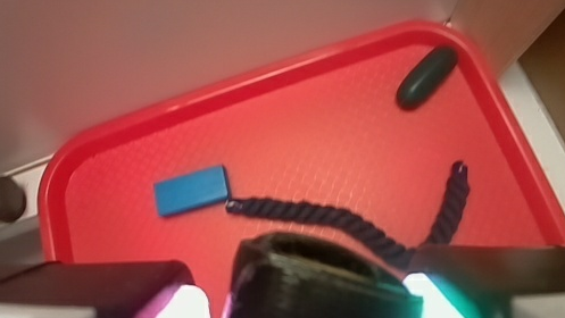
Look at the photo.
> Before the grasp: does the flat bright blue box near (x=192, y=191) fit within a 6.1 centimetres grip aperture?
yes
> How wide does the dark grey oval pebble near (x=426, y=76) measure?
2.7 centimetres
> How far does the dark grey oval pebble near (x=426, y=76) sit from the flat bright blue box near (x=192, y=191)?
22.3 centimetres
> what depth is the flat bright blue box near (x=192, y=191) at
31.7 centimetres
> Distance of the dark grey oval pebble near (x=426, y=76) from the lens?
32.1 centimetres
